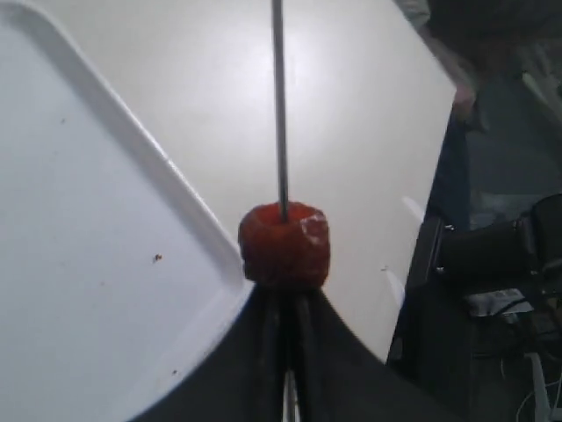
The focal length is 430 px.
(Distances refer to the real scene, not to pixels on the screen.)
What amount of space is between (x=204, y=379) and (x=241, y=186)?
0.282 m

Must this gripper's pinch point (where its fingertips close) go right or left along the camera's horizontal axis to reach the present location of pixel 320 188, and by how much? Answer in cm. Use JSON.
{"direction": "right", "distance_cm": 3.8}

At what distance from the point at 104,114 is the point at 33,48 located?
56mm

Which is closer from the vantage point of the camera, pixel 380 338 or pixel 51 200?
pixel 51 200

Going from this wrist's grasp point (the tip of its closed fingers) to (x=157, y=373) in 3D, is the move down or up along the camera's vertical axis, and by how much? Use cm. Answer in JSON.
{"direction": "down", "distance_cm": 7.4}

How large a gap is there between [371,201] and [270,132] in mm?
142

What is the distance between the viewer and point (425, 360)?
0.417 metres

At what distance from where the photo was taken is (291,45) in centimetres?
46.4

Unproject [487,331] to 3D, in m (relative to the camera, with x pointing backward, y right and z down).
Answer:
(-1.233, 0.589, 0.396)

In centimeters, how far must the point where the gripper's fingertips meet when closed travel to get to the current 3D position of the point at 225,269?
19.6

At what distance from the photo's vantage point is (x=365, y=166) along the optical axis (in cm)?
48.0

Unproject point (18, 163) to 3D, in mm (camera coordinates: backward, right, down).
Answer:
(-245, -146, -16)

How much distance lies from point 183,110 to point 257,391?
29.7 cm

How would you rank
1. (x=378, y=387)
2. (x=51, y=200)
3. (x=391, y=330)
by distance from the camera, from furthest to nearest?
(x=391, y=330)
(x=51, y=200)
(x=378, y=387)

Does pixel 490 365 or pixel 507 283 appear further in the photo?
pixel 490 365

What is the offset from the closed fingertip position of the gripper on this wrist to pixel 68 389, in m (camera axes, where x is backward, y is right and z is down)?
(-0.105, -0.110, 0.070)

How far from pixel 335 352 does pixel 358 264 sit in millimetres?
348

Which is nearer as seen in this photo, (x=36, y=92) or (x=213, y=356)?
(x=213, y=356)

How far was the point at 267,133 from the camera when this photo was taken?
392 millimetres

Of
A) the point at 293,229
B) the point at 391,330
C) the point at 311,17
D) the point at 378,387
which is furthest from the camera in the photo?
the point at 311,17

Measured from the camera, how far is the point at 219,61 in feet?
1.258

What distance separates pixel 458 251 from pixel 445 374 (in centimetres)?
12.1

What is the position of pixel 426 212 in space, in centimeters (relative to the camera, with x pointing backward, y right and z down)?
(-53.4, 18.1, 2.6)

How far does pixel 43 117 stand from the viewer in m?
0.263

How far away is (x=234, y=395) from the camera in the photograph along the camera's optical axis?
65mm

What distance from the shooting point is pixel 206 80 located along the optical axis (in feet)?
1.198

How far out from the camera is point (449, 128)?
67.8 cm
